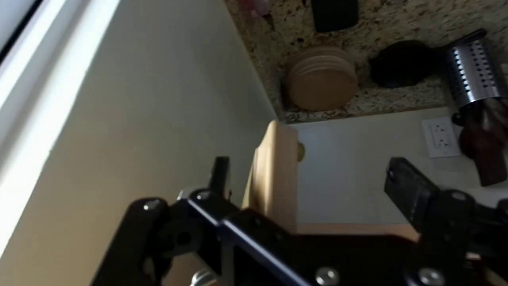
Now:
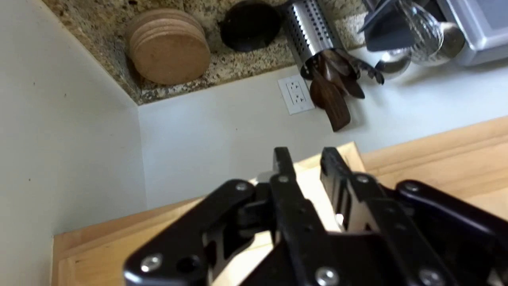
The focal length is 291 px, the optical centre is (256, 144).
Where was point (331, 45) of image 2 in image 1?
[495, 94]
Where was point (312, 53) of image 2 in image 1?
[471, 100]
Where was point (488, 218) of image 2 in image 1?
on the gripper
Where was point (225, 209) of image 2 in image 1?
on the gripper
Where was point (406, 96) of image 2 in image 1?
out of view
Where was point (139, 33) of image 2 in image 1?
[300, 66]
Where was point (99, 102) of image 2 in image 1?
[260, 120]
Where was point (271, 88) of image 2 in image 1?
[412, 127]
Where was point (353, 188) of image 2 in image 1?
on the gripper
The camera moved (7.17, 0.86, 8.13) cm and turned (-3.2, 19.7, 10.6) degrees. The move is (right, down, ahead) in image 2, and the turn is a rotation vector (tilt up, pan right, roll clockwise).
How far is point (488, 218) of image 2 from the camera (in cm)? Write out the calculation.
Same point in image 1: it moves with the camera, so can't triangulate
Depth by eye: about 10.3 cm
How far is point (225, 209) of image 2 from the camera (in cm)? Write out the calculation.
Same point in image 1: it moves with the camera, so can't triangulate
Depth by eye: about 10.5 cm
